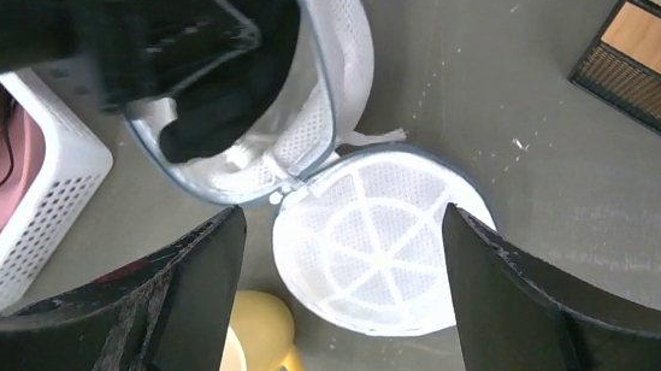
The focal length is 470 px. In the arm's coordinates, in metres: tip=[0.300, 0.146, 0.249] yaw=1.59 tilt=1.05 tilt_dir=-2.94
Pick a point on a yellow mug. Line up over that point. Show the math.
Yellow mug: pixel (259, 341)
Spot straight below the gripper: (426, 219)
Gap right in the picture ≈ -0.116 m
Gap up in the picture ≈ -0.085 m
Picture right, in the arm's axes = (cos(yaw), sin(yaw)) = (cos(1.59), sin(1.59)) = (-0.019, 1.000)
Picture up, in the arm's axes = (-sin(yaw), cos(yaw)) = (-1.000, -0.019)
Move = gap right * picture right + gap up * picture up = -0.116 * (-0.019, 1.000) + (-0.085) * (-1.000, -0.019) = (0.087, -0.114) m
Target = tip + move = (0.300, 0.146) + (0.087, -0.114) = (0.387, 0.032) m
Distance to move = sqrt(0.087^2 + (-0.114)^2) = 0.143 m
Lined up before the move (within 0.02 m)? 0.143 >= 0.02, so no
